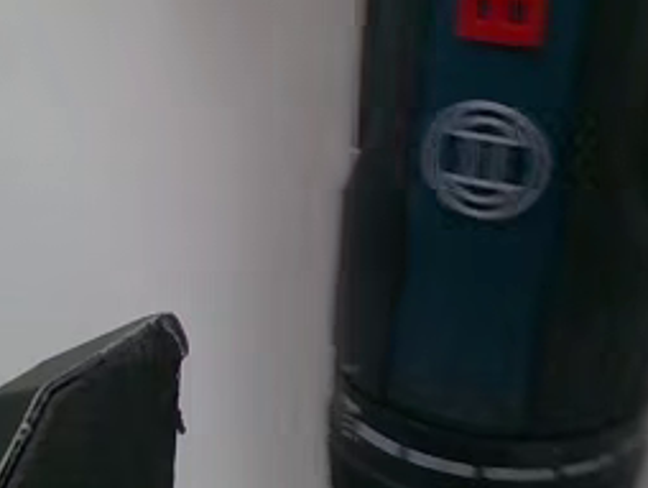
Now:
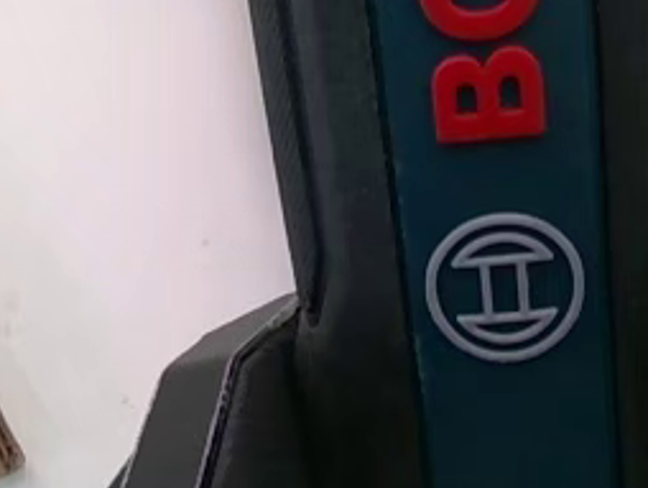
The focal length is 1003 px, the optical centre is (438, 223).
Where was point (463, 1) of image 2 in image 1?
moved
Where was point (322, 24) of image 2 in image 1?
moved
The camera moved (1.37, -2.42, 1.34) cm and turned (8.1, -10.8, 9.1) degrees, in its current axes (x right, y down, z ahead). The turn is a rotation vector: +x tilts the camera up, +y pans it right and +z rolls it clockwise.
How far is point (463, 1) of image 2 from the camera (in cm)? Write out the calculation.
Same point in image 1: it moved, so can't triangulate
Depth: about 6.8 cm
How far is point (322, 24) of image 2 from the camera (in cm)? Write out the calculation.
Same point in image 1: it moved, so can't triangulate
Depth: about 7.2 cm
